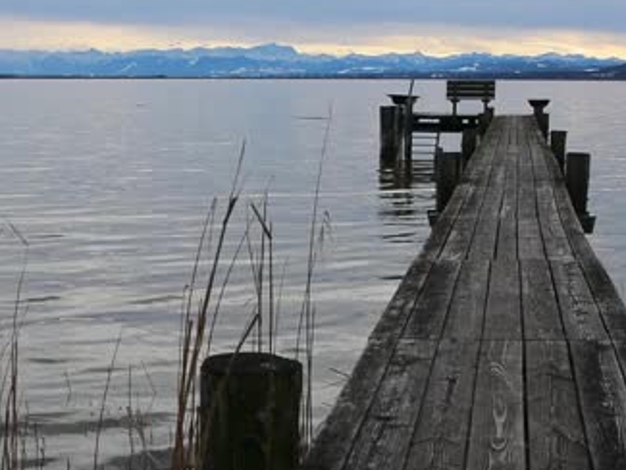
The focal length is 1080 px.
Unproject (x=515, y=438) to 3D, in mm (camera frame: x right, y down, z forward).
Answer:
(673, 678, 3698)

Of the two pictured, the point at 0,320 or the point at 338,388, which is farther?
the point at 0,320

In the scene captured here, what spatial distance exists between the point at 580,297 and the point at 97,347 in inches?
207

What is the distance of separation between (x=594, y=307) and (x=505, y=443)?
7.32ft

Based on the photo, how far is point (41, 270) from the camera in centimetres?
1422

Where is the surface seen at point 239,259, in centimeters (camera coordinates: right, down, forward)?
(-101, 33, 1492)

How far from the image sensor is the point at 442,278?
6479 mm

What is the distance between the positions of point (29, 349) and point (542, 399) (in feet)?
21.9

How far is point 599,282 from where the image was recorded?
6383 mm

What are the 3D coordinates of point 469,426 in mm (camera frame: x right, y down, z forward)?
(535, 660, 3806)

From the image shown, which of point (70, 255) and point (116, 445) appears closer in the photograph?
point (116, 445)

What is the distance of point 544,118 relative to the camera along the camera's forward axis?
21.4m

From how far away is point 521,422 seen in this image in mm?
3859

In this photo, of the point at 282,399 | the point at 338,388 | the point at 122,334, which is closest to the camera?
the point at 282,399

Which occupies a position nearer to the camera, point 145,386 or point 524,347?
point 524,347

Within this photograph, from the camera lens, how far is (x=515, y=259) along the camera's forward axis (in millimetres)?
7316

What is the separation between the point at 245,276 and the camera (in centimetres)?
1355

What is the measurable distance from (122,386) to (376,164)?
27037mm

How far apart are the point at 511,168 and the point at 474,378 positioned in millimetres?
9583

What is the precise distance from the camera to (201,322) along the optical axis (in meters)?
2.77

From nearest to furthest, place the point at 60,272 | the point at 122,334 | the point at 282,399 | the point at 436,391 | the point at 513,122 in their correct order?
the point at 282,399 < the point at 436,391 < the point at 122,334 < the point at 60,272 < the point at 513,122

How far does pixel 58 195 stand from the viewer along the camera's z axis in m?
24.6

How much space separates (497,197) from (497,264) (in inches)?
153
